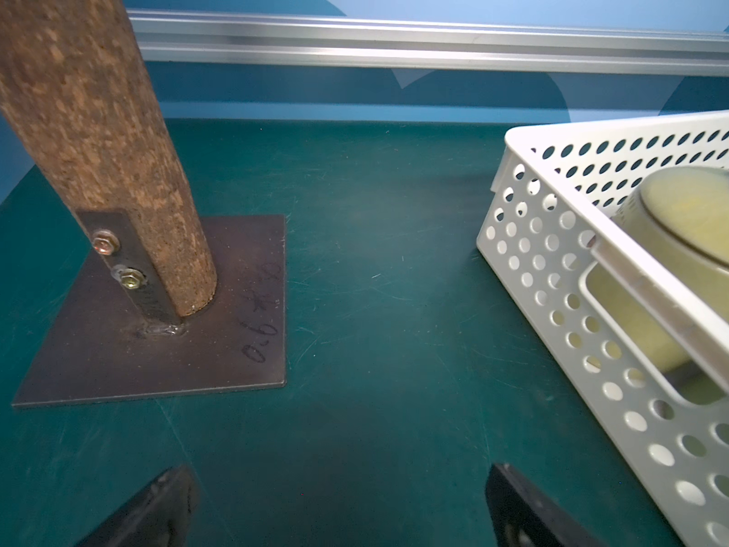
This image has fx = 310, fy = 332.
Query: Tell me the sideways distance I'd have to cover to line up with the white perforated basket at (x=680, y=451). Measure in inches.
Result: Right: 5.5 inches.
Query: Gripper-to-yellow canister at (x=704, y=217) alignment offset, please. Measure in inches.
Result: Right: 6.0 inches, then up: 2.3 inches.
Query: How far ahead of the fingertips is the white perforated basket at (x=680, y=451), measured along the gripper's pointing direction? Measure in inches.
Result: 0.9 inches.
